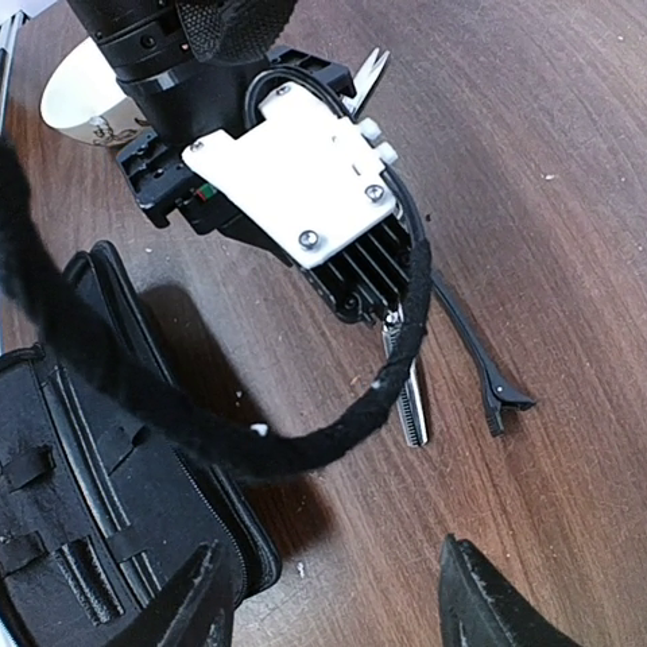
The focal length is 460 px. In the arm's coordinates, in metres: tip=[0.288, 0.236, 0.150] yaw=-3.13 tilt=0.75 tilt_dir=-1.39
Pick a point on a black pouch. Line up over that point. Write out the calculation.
Black pouch: at (92, 518)
Spot straight below the gripper: (377, 509)
Gap right in the image ≈ -0.173 m
Gap up in the image ≈ -0.015 m
Image right, in the arm's axes = (cos(yaw), sin(yaw)) = (cos(-3.13), sin(-3.13)) = (-1.000, -0.012)
Image up, in the arm's axes = (-sin(yaw), cos(yaw)) = (0.012, -1.000)
Move = gap right × image right + gap up × image up = -0.173 × (-1.000, -0.012) + (-0.015) × (0.012, -1.000) = (0.173, 0.017) m
New position = tip + move = (0.288, 0.236) + (0.173, 0.017) = (0.461, 0.253) m
Distance to move = √(0.173² + 0.017²) = 0.174 m
Already lined up (within 0.02 m)? 0.174 ≥ 0.02, so no
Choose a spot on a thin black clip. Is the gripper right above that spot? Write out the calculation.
Thin black clip: at (502, 396)
Spot straight below the gripper: (377, 509)
Gap right in the image ≈ 0.066 m
Gap up in the image ≈ 0.053 m
Image right, in the arm's axes = (cos(yaw), sin(yaw)) = (cos(-3.13), sin(-3.13)) = (-1.000, -0.012)
Image up, in the arm's axes = (-sin(yaw), cos(yaw)) = (0.012, -1.000)
Move = gap right × image right + gap up × image up = 0.066 × (-1.000, -0.012) + 0.053 × (0.012, -1.000) = (-0.065, -0.054) m
New position = tip + move = (0.288, 0.236) + (-0.065, -0.054) = (0.223, 0.182) m
Distance to move = √((-0.065)² + (-0.054)²) = 0.085 m
Lined up (within 0.02 m)? 0.085 ≥ 0.02, so no
